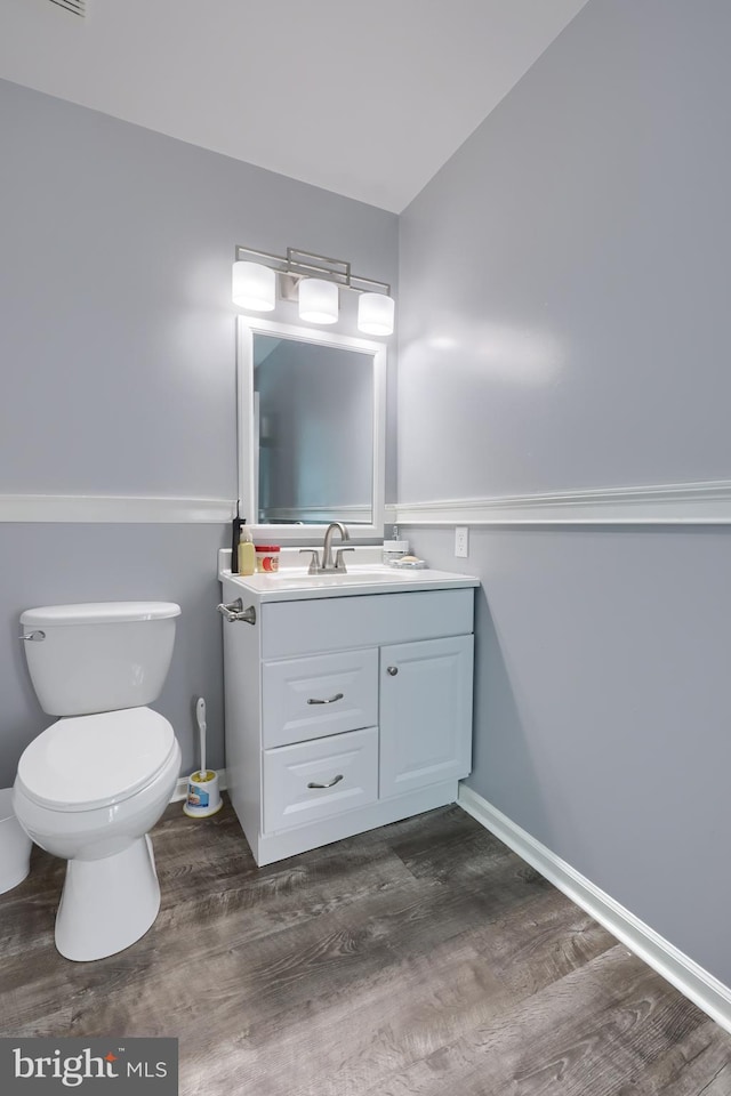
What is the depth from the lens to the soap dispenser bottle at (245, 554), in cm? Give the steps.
Edges: (246, 525), (246, 576)
Real span parallel to the image plane ≈ 17.6 cm
Span in pixels = 576 − 525 = 51 px
Focal length ≈ 500 px
Distance = focal length × real span ÷ span in pixels = 500 × 17.6 ÷ 51 = 172.5 cm
